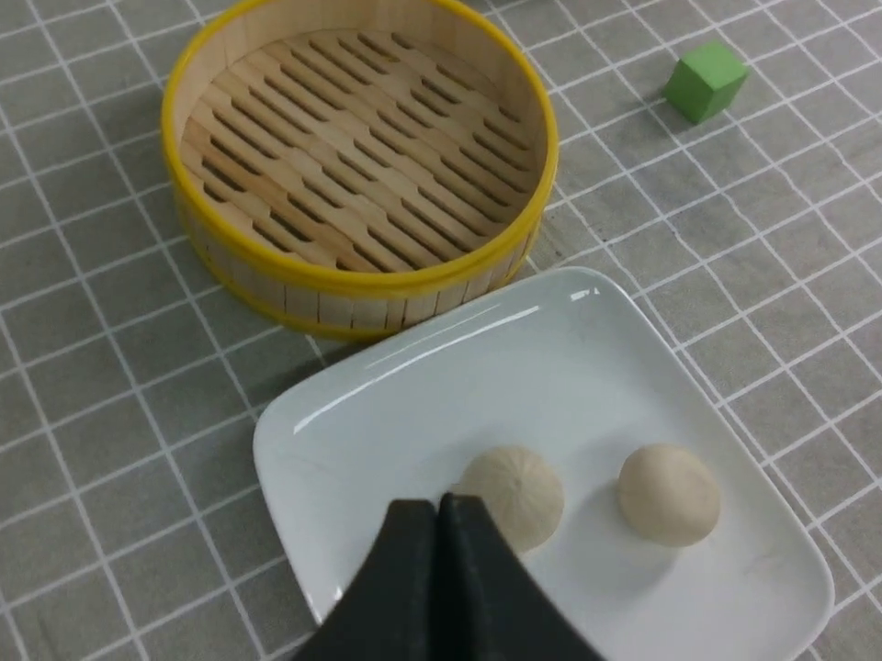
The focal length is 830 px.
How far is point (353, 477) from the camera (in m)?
0.434
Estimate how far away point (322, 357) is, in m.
0.470
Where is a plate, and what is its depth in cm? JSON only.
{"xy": [544, 370], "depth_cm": 47.2}
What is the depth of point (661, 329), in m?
0.496
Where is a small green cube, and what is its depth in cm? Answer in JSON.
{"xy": [707, 79], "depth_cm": 54.5}
